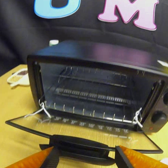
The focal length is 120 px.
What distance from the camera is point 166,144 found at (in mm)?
228

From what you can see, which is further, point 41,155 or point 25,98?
point 25,98

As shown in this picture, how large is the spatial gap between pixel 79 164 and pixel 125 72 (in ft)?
0.730

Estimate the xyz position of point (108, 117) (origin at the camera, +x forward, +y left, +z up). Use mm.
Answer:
(286, -62, -95)

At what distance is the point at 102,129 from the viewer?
291mm

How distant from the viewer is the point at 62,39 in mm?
670

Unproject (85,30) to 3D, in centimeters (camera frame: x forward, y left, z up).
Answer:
(63.7, -0.6, 35.1)

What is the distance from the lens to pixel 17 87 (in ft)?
1.531

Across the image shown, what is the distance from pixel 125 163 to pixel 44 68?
0.239 meters

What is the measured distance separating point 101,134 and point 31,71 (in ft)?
0.760

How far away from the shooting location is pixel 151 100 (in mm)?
215

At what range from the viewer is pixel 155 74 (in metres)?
0.180

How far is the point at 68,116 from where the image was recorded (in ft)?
0.988

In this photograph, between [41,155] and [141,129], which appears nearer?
[41,155]

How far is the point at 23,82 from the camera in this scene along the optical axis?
0.486 metres

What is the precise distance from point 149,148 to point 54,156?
24.0cm

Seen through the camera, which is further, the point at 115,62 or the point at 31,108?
the point at 31,108
